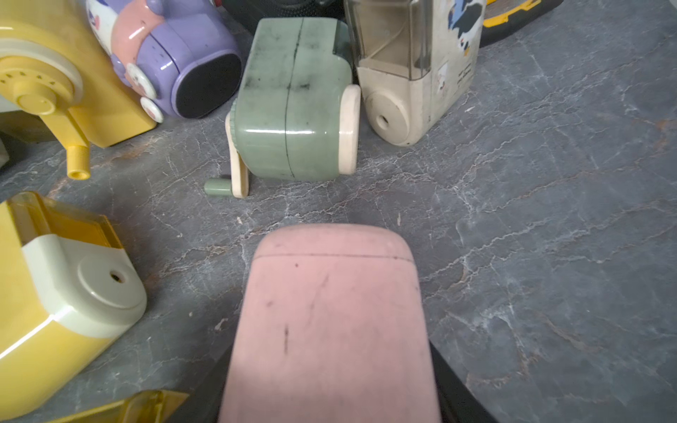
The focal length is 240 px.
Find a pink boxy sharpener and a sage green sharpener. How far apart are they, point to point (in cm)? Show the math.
Pink boxy sharpener: pixel (329, 311), depth ≈ 6.6 cm
Sage green sharpener: pixel (293, 109), depth ≈ 12.1 cm
Offset in the image plane ≈ 7.6 cm
Depth offset = 12.1 − 6.6 = 5.5 cm
Straight-line distance = √(offset in the image plane² + depth offset²) = √(7.6² + 5.5²) = 9.4 cm
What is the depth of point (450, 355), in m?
0.128
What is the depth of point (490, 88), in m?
0.186
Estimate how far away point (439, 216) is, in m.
0.154
